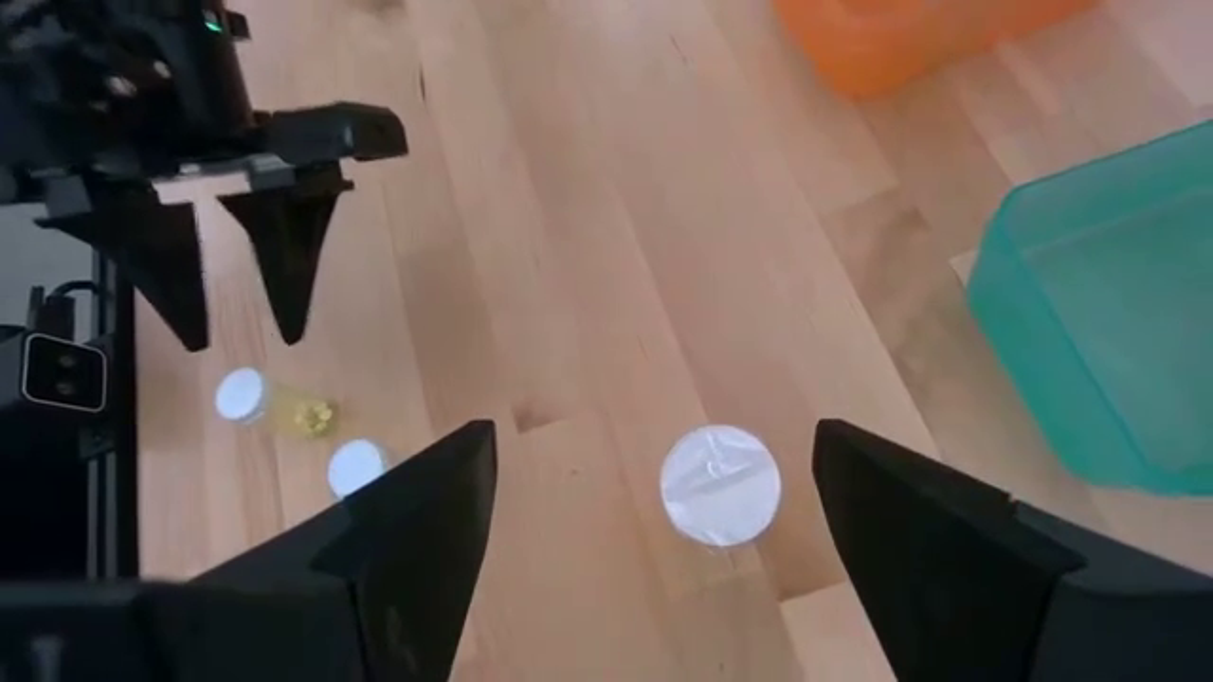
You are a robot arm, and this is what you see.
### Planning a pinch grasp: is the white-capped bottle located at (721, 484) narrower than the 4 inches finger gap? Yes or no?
Yes.

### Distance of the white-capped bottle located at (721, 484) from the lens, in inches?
9.2 inches.

